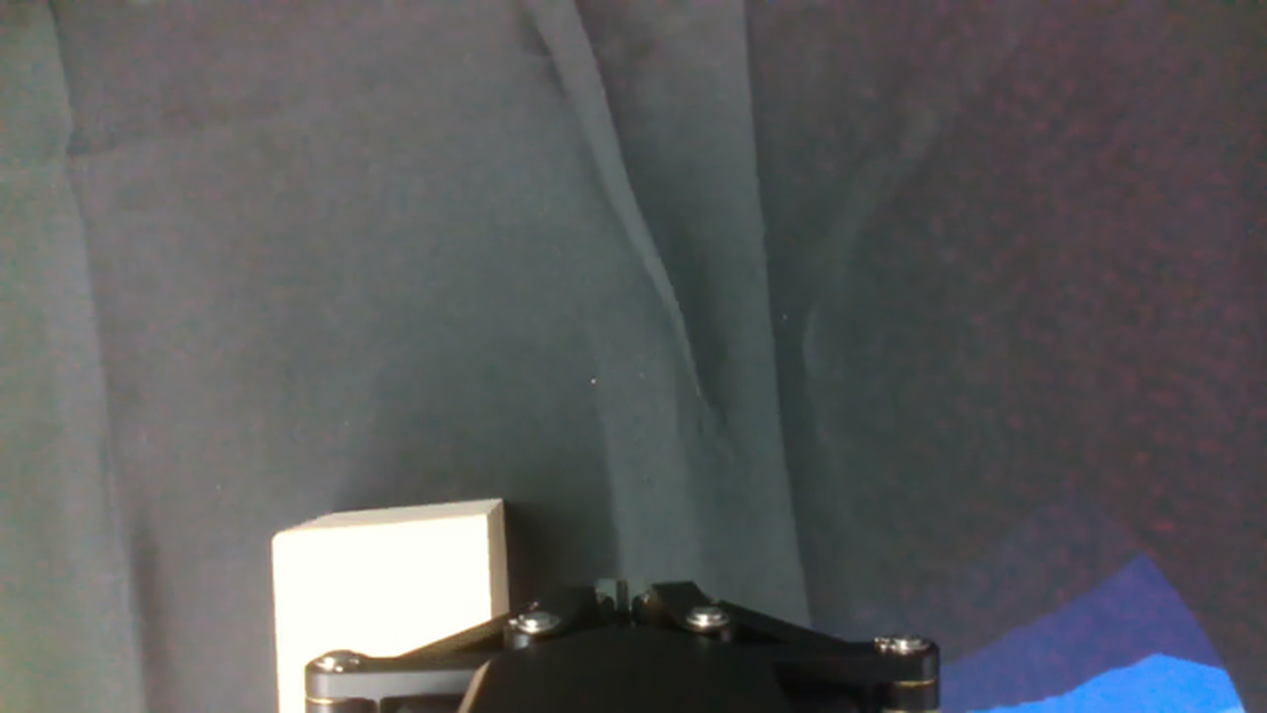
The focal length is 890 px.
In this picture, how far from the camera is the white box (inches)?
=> 9.9 inches
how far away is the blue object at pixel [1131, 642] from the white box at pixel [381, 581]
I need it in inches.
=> 10.4 inches
